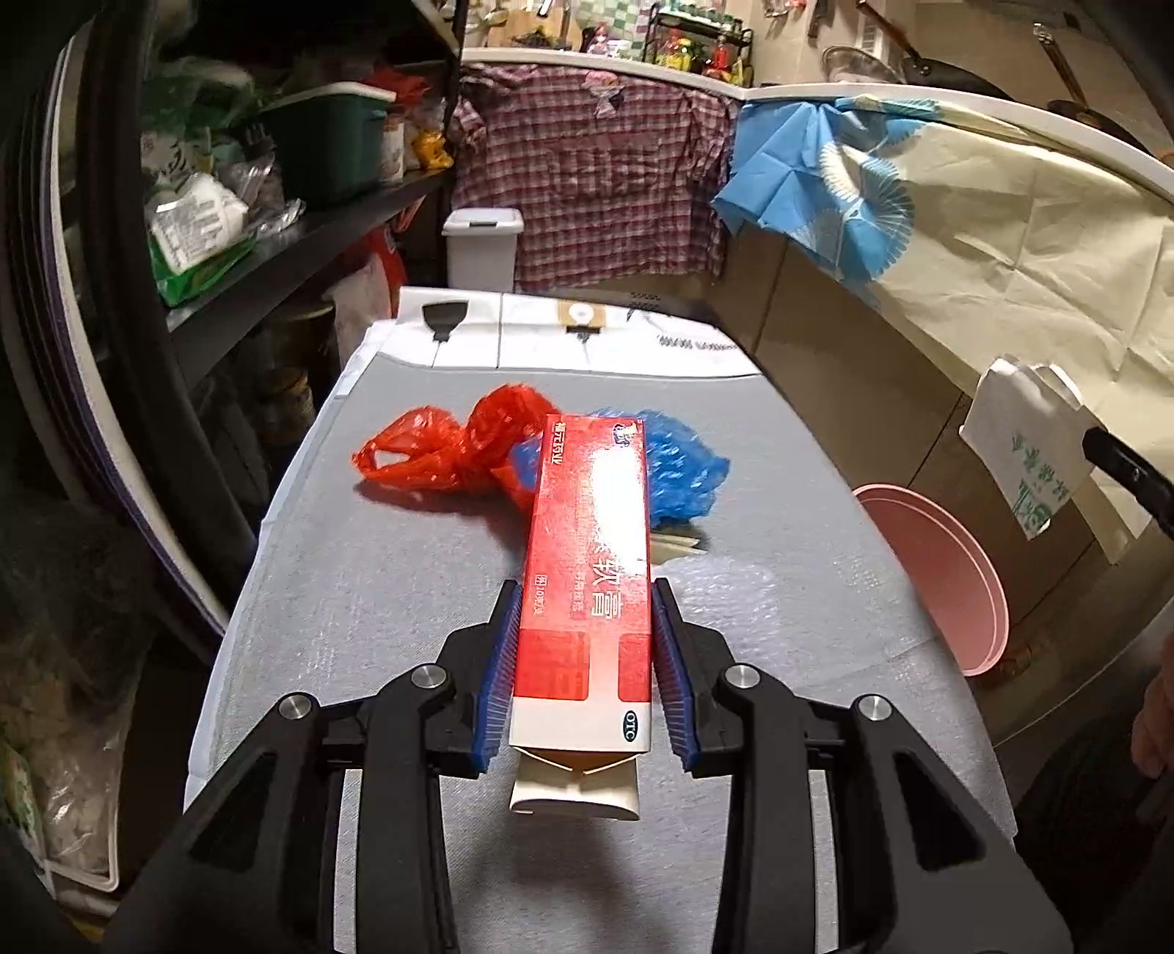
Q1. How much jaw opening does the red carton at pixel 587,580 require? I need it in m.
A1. 0.032 m

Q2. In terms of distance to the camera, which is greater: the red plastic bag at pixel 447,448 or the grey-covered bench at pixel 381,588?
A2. the red plastic bag

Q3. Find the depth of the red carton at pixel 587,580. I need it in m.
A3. 0.114 m

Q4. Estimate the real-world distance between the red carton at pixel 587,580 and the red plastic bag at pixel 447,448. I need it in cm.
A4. 19.5 cm

